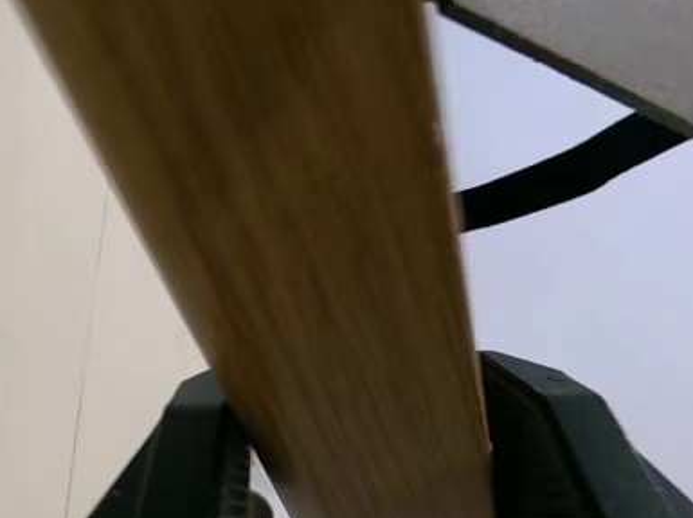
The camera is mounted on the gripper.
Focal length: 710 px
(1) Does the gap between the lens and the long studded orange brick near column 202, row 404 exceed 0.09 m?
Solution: Not visible
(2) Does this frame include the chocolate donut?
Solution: No
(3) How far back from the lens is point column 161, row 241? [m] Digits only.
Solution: 0.061
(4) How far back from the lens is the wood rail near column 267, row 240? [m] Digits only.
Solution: 0.060
